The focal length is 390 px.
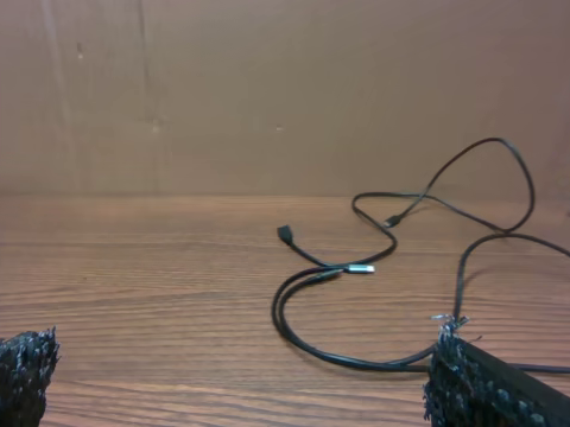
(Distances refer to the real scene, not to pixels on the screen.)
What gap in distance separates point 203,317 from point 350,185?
0.352 m

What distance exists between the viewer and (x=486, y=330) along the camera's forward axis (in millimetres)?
369

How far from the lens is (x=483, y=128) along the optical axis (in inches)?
23.54

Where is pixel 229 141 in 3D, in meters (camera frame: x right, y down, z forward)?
(-0.086, -0.112, 0.593)

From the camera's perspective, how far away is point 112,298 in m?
0.384

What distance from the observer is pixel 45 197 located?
0.603m

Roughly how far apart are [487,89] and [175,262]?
49.3 centimetres

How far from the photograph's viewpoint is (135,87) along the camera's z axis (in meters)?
0.553

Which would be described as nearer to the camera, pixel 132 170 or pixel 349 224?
pixel 349 224

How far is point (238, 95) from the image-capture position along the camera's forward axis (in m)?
0.564

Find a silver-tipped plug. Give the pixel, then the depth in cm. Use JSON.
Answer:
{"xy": [358, 269], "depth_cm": 44.2}

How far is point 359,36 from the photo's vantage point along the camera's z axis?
0.537m

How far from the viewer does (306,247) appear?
489mm

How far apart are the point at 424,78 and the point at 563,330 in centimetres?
35.6

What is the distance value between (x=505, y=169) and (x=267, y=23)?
421 mm

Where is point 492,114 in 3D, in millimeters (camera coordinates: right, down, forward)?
(299, -144, 589)

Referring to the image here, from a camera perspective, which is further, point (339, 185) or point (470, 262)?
point (339, 185)

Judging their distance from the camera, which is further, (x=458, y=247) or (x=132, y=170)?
(x=132, y=170)
